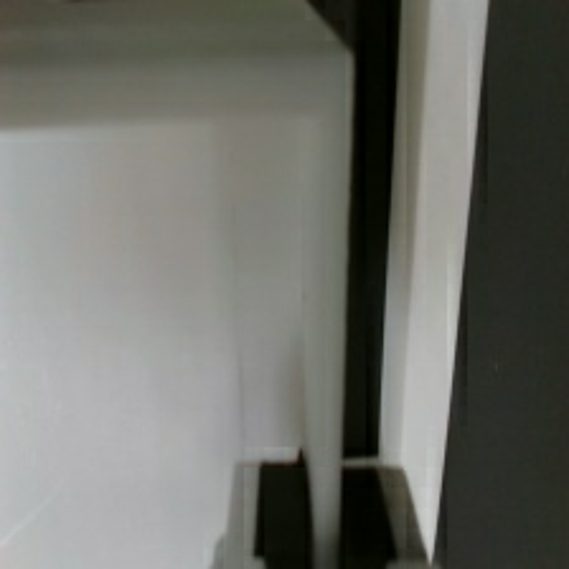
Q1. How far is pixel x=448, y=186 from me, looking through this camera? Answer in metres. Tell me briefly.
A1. The camera's distance to pixel x=448, y=186 comes out to 0.158 metres.

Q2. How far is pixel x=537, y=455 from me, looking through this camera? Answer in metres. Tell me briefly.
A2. The camera's distance to pixel x=537, y=455 comes out to 0.220 metres.

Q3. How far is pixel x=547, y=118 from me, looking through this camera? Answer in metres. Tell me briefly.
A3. The camera's distance to pixel x=547, y=118 comes out to 0.177 metres.

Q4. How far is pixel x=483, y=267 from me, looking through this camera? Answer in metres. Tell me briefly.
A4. The camera's distance to pixel x=483, y=267 comes out to 0.191 metres.

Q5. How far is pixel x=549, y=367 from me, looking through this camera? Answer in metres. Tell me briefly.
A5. The camera's distance to pixel x=549, y=367 comes out to 0.207 metres.

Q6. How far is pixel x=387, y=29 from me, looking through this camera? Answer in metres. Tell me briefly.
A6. The camera's distance to pixel x=387, y=29 comes out to 0.163 metres.

